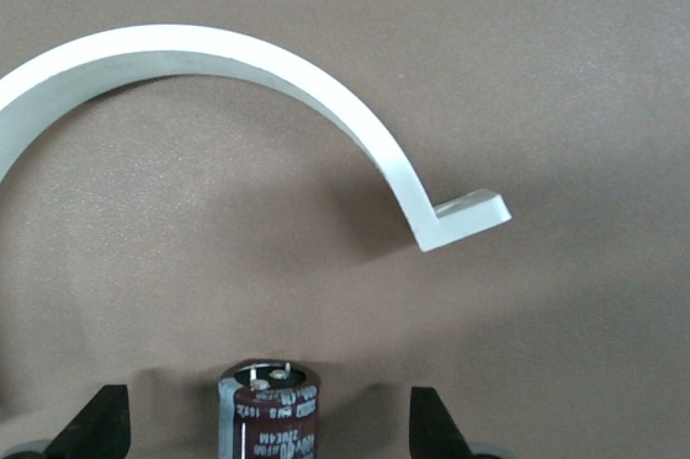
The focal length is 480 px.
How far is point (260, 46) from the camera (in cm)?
12.7
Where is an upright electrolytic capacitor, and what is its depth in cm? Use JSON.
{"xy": [271, 449], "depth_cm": 12.9}
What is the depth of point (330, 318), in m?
0.15
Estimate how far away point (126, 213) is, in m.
0.15
